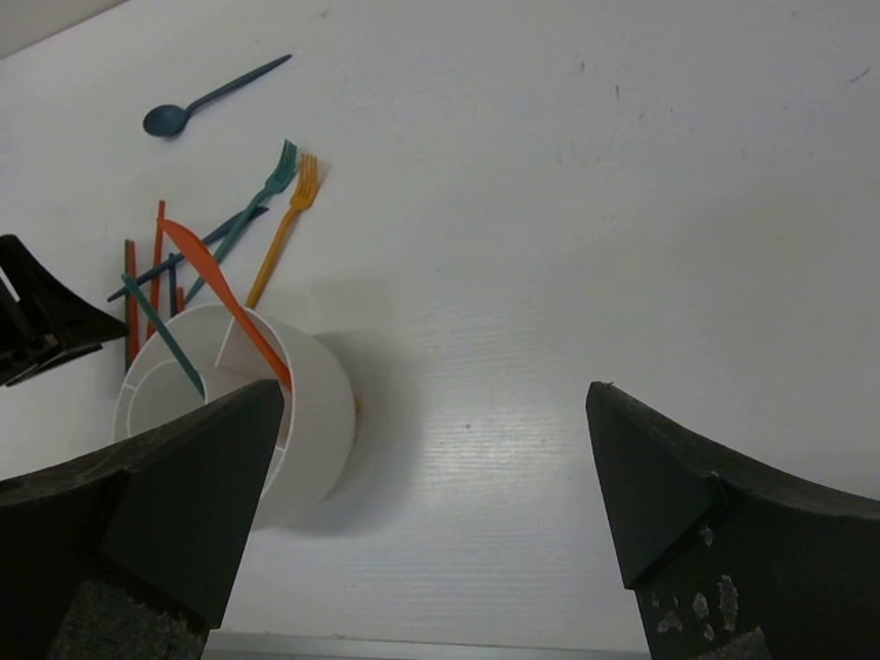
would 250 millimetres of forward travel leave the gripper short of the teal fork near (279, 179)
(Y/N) Y.
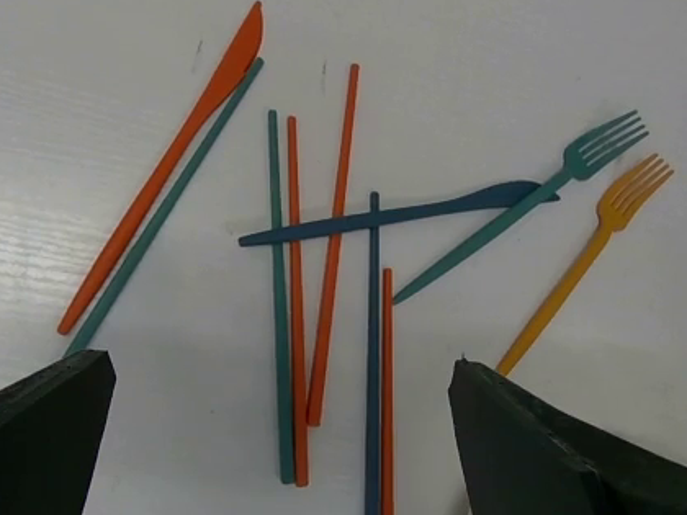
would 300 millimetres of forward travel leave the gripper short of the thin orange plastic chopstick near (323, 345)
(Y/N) N.
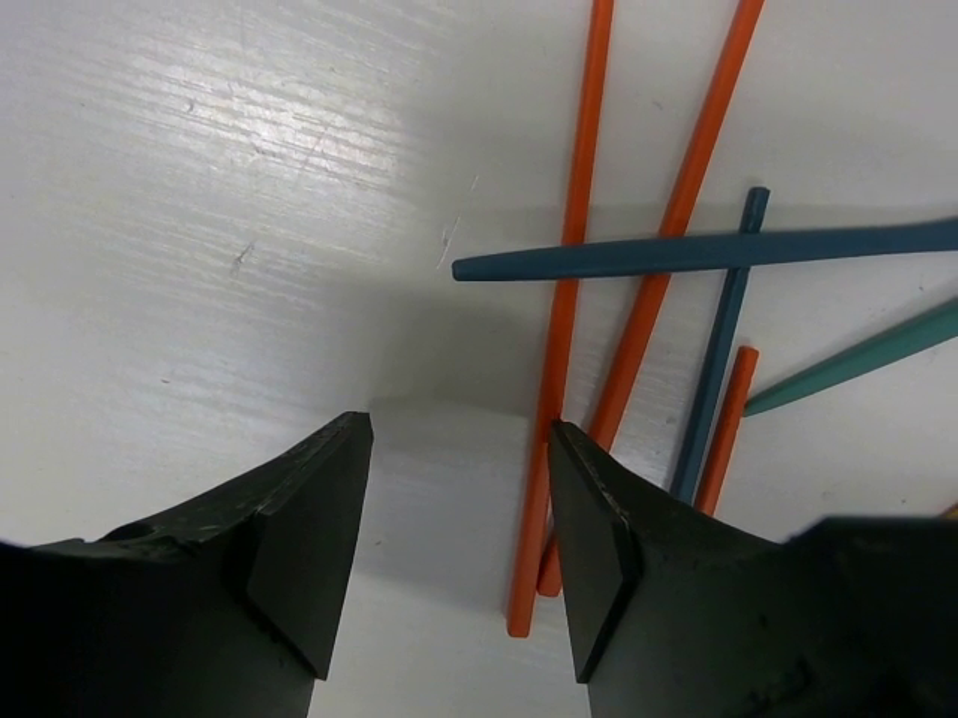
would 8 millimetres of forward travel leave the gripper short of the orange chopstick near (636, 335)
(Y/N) Y.
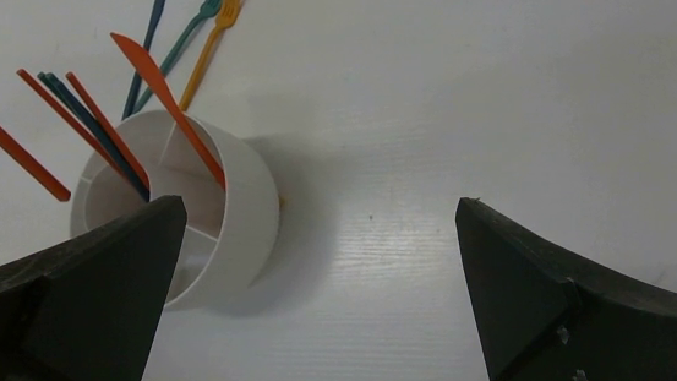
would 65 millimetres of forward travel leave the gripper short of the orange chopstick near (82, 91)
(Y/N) Y.
